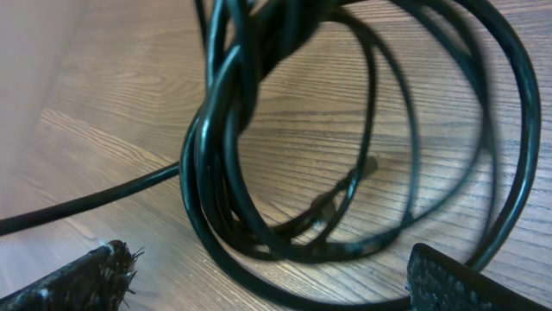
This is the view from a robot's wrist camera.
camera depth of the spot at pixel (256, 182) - 32.0 centimeters
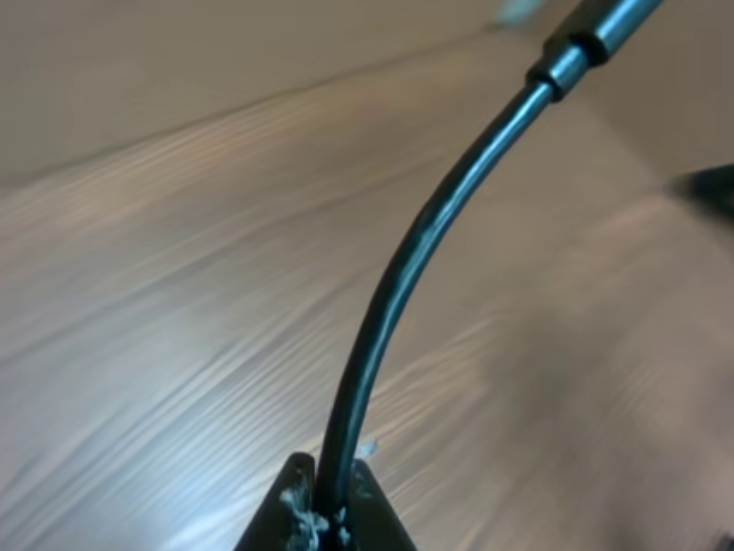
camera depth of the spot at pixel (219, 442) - 49.7 centimeters
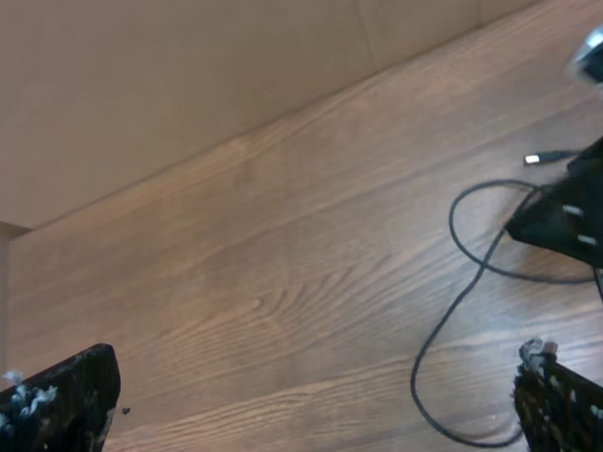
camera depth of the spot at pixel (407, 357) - 46.6 centimeters
